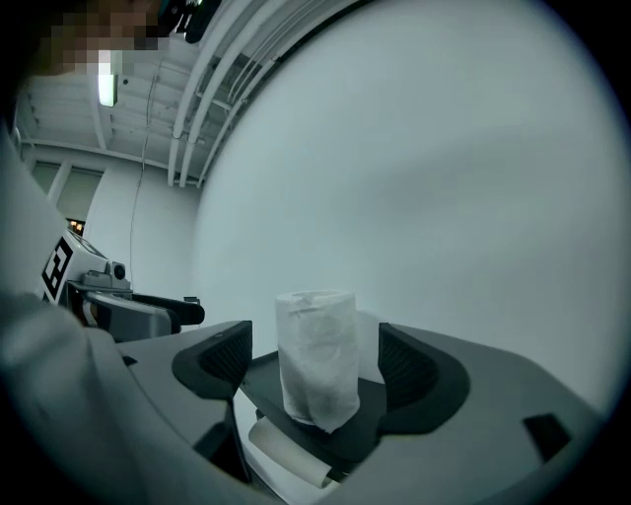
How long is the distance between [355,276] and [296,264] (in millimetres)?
102

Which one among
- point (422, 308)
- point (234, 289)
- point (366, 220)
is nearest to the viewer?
point (422, 308)

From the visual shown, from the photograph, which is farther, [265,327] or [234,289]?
[234,289]

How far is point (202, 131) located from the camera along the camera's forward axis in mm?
1317

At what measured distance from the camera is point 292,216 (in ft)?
0.842

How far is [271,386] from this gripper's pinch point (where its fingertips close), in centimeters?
9.6

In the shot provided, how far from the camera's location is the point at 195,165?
1760 millimetres

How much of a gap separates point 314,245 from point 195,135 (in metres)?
1.883

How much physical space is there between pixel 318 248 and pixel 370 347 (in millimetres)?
140

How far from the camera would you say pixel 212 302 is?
0.585m

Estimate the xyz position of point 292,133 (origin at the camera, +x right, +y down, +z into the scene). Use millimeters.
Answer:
(-57, -287, 310)

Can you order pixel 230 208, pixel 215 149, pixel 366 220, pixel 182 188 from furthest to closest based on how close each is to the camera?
pixel 182 188
pixel 215 149
pixel 230 208
pixel 366 220

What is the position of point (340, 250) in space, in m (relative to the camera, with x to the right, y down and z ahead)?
(0.032, 0.000, 0.184)

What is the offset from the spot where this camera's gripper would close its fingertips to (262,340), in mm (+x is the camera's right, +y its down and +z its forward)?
(-102, 136, 166)

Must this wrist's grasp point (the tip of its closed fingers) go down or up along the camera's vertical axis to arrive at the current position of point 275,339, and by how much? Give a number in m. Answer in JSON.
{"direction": "down", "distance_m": 0.113}

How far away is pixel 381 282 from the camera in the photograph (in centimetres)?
14.6

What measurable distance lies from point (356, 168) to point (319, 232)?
0.102 m

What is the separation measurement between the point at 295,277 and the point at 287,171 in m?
0.221

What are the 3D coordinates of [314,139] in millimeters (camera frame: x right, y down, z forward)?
(-3, -215, 250)

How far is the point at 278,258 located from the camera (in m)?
0.266

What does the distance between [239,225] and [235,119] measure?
5.087 feet

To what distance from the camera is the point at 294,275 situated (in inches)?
9.14

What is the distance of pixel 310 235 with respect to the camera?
0.222 metres

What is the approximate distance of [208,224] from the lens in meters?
0.873

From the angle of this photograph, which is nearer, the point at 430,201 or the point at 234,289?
the point at 430,201

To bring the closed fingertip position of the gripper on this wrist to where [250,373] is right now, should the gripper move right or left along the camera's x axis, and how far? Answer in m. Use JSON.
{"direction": "left", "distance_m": 0.069}

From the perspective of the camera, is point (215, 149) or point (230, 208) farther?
point (215, 149)
